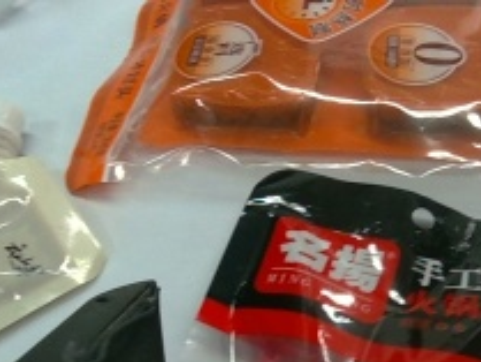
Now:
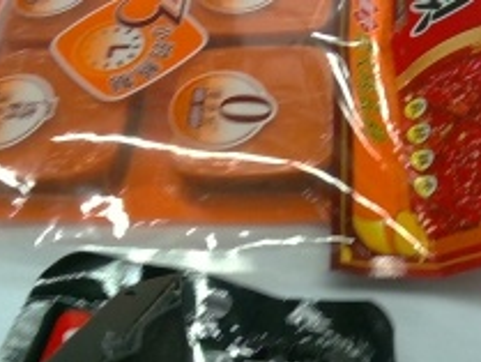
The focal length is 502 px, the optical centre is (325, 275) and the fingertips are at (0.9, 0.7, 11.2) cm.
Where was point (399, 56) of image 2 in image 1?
out of view
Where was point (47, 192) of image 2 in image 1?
[252, 120]
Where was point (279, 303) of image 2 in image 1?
[478, 221]
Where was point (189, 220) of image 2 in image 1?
[385, 149]
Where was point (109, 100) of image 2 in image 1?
[310, 42]
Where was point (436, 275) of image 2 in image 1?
out of view
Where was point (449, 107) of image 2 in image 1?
out of view
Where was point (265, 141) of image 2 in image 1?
[458, 81]
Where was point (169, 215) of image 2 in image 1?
[365, 144]
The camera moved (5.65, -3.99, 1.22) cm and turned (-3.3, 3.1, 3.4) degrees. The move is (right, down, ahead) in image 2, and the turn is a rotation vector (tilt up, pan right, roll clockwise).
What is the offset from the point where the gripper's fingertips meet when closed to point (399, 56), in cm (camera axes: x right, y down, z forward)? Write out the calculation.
Same point in image 1: out of view, so can't triangulate
Depth by eye ≈ 19.8 cm
Right of the camera = (x − centre x) × depth ÷ focal length = (399 − 325) × 19.8 ÷ 502 = 2.9 cm
Down from the camera = (y − centre y) × depth ÷ focal length = (56 − 275) × 19.8 ÷ 502 = -8.6 cm
Offset = (right, down, depth) − fingertips = (2.9, -8.6, 19.8) − (0.9, 0.7, 11.2) = (2.0, -9.3, 8.6) cm
Between the fingers? no
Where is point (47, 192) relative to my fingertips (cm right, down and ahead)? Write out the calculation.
Same point in image 1: (252, 120)
Lens distortion: small
With the camera's turn undone = (252, 120) rotated by (3.3, -3.1, -3.4) degrees = (212, 92)
Disparity in x = 212 − 47 = 165 px
Pixels from centre = 212 − 325 = -113 px
Depth = (focal length × move right − pixels from centre × move ahead) ÷ disparity = (502 × 5.65 − (-113) × 1.22) ÷ 165 = (2836.3 − (-137.86)) ÷ 165 = 2974.16 ÷ 165 = 18.0 cm
Right of the camera = (x − centre x) × depth ÷ focal length = (47 − 325) × 18.0 ÷ 502 = -10.0 cm
Down from the camera = (y − centre y) × depth ÷ focal length = (192 − 275) × 18.0 ÷ 502 = -3.0 cm
Offset = (right, down, depth) − fingertips = (-10.0, -3.0, 18.0) − (0.9, 0.7, 11.2) = (-10.9, -3.7, 6.8) cm
Between the fingers? no
